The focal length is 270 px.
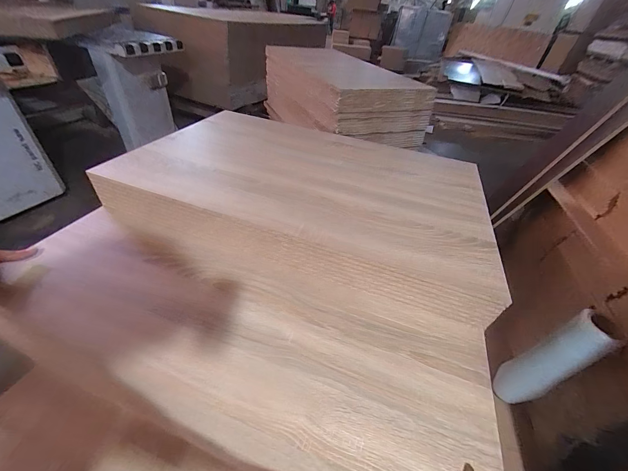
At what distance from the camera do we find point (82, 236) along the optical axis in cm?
61.5

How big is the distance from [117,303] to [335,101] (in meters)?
1.213

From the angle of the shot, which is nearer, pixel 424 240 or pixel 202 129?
pixel 424 240

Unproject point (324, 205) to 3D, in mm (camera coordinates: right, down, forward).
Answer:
(24, -71, 618)

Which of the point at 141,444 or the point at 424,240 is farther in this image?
the point at 141,444

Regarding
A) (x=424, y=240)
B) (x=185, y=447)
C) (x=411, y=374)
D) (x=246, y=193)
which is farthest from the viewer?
(x=185, y=447)

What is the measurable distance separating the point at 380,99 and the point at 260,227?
1113mm

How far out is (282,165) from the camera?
743 mm

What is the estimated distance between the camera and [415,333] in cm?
49.3

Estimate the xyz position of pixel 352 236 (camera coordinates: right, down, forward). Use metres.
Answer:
(0.078, 0.002, 0.539)

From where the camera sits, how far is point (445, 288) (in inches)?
18.58

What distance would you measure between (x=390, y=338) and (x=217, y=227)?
1.396 ft

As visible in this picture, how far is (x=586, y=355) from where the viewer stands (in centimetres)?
82.3

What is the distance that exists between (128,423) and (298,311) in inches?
32.52

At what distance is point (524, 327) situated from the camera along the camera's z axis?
4.255 feet

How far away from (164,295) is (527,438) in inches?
57.79

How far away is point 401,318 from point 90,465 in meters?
1.022

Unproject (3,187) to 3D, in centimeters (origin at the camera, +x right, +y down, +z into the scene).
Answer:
(-204.5, -31.9, 174.8)

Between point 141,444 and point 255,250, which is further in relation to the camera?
point 141,444

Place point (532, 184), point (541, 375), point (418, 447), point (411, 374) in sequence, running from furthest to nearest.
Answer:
1. point (532, 184)
2. point (541, 375)
3. point (411, 374)
4. point (418, 447)

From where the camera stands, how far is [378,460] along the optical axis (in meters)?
0.348

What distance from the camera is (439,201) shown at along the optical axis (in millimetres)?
679

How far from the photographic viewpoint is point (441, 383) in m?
0.426
